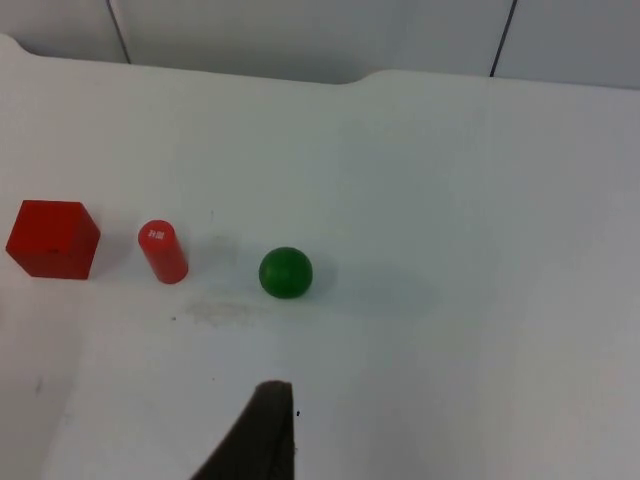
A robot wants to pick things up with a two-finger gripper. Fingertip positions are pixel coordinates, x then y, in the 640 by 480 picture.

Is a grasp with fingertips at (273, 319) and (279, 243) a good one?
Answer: Yes

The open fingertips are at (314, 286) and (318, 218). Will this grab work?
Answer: No

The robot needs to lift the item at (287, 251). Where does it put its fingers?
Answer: [[248, 284], [324, 276]]

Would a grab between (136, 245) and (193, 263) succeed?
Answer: Yes

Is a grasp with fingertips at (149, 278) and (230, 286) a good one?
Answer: No

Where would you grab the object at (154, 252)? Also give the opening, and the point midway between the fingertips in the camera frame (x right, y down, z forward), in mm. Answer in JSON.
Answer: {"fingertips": [[134, 266], [193, 242]], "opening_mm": 51, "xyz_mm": [-128, -2, 506]}

